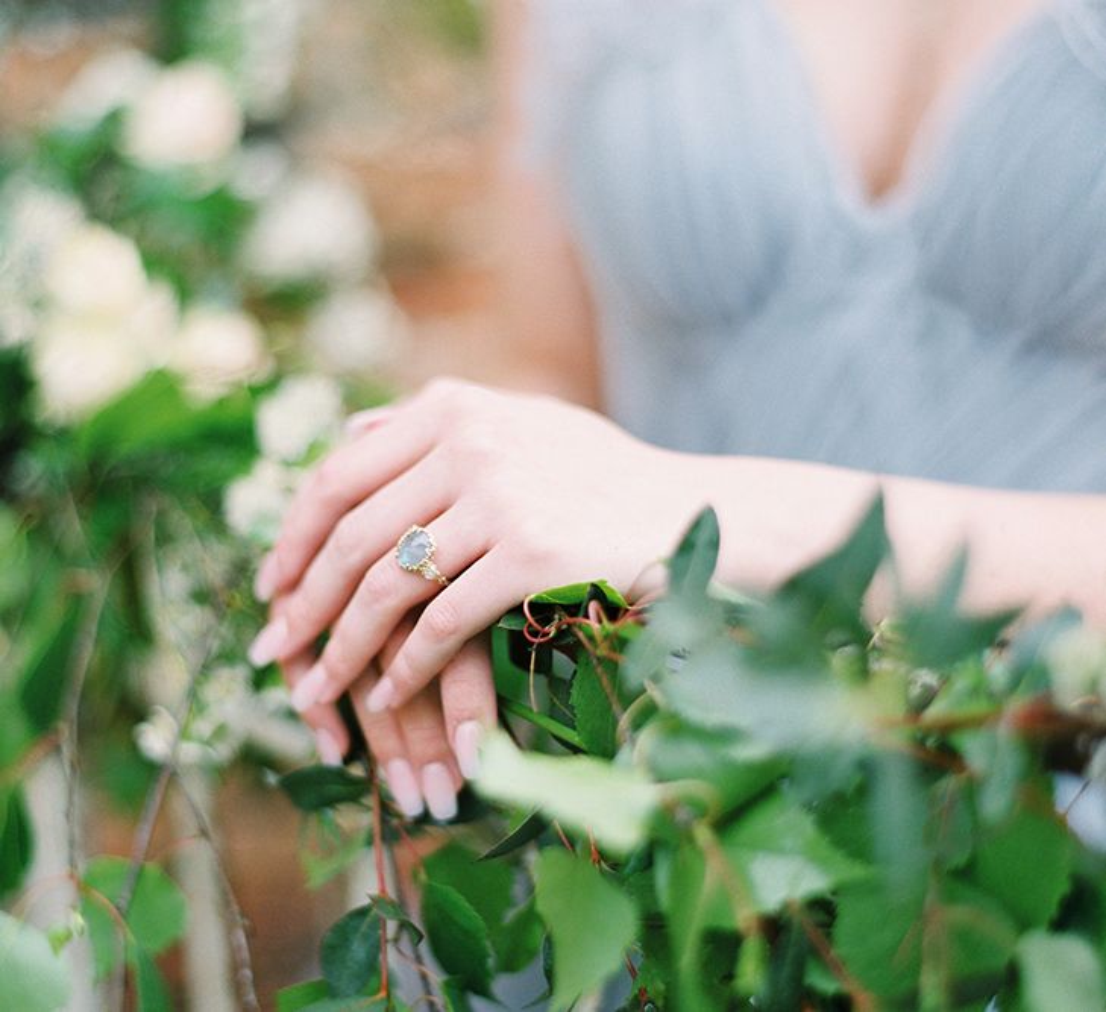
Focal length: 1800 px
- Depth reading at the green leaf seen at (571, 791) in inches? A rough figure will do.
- I'd estimate 20 inches.
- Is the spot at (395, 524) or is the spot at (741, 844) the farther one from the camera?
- It's the spot at (395, 524).
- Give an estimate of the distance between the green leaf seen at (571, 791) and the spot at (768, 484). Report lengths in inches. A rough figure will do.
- The distance is about 10 inches.
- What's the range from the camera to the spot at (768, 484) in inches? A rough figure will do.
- Somewhere near 29 inches.
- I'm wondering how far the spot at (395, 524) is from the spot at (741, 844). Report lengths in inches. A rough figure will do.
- It's about 9 inches.
